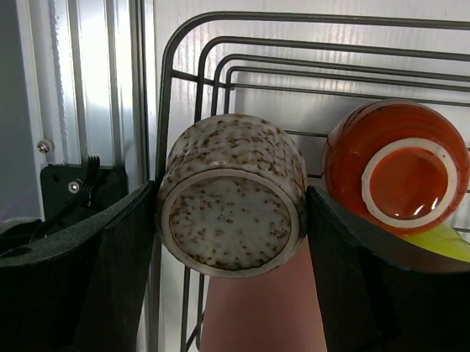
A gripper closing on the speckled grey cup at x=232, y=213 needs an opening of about 0.058 meters.
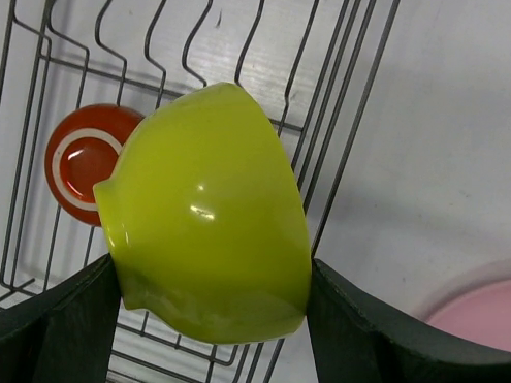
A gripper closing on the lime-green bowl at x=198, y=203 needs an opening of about 0.065 meters.
